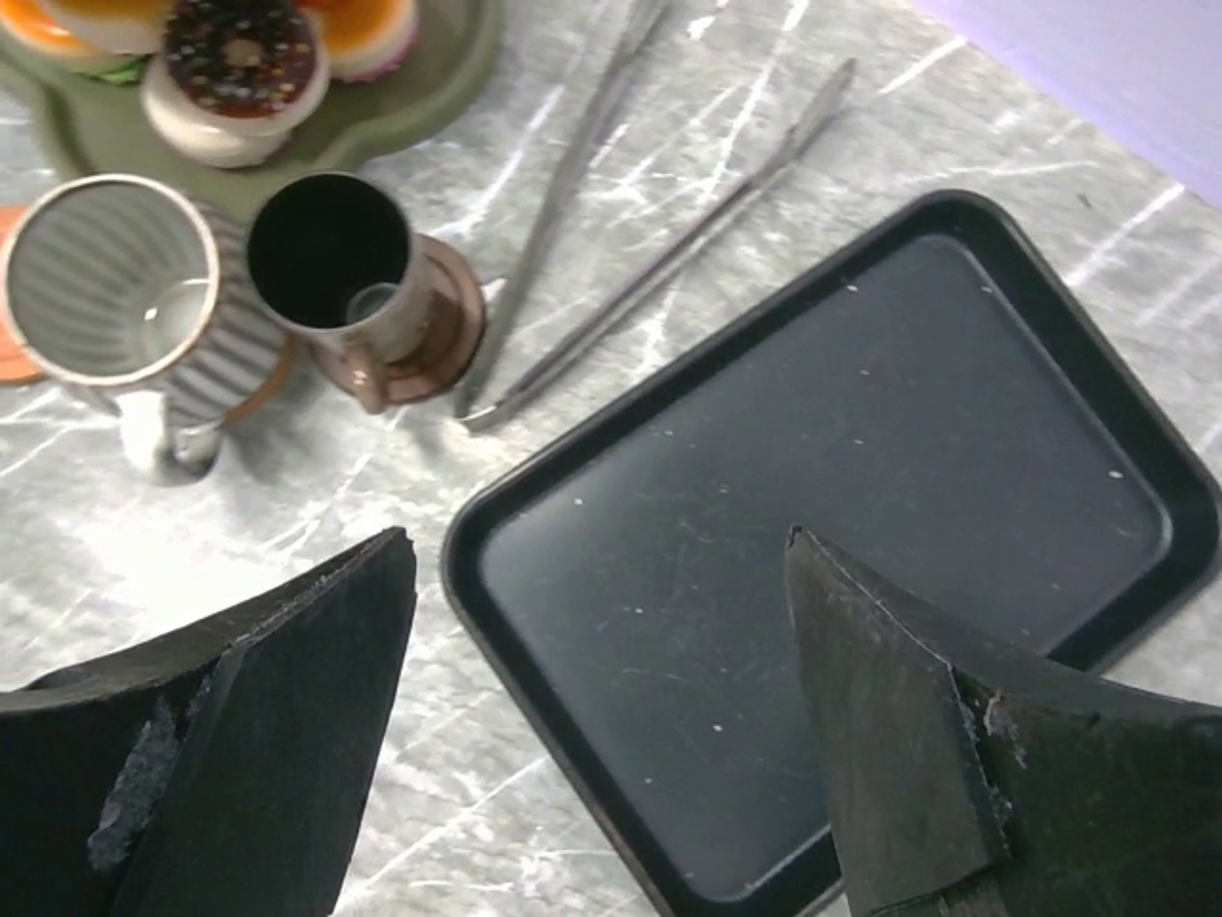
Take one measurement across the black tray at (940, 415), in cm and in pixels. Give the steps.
Real size ≈ 33.8 cm
Opposite edges: (559, 759), (1126, 370)
Apparent size = √((1126 − 559)² + (759 − 370)²) = 688 px
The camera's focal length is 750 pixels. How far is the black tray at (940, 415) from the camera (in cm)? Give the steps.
Distance = focal length × real size / apparent size = 750 × 33.8 / 688 = 36.8 cm
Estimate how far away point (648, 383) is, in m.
0.36
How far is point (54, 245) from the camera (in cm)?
30.8
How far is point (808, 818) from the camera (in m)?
0.36
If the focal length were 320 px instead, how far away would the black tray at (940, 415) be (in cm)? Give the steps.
Distance = focal length × real size / apparent size = 320 × 33.8 / 688 = 15.7 cm
